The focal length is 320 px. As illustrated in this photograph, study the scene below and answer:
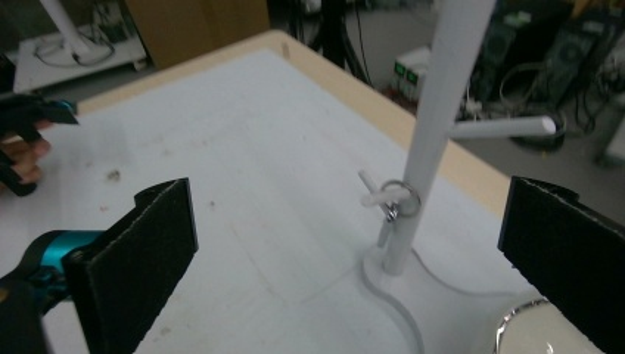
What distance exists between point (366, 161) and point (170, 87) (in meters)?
0.384

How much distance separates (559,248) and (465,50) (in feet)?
0.329

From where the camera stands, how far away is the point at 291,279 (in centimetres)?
32.2

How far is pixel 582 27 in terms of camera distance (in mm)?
1273

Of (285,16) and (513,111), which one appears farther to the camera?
(285,16)

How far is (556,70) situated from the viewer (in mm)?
1352

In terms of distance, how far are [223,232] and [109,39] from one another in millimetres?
2164

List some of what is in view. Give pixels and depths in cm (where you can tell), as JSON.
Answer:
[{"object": "small metal ring", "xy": [394, 202]}, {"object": "upright post", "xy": [441, 111], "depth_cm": 16.4}]

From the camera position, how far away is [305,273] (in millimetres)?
325

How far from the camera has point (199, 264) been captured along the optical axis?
1.111 feet

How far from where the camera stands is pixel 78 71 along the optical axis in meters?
1.776

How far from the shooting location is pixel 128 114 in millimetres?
525

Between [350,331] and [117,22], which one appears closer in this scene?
[350,331]

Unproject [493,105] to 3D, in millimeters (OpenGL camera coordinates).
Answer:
(861, 338, -1516)

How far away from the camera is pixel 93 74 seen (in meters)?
1.869

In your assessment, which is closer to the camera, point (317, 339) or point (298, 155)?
point (317, 339)

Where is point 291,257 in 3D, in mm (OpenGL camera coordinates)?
(-22, -85, -337)

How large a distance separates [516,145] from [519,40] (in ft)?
1.452
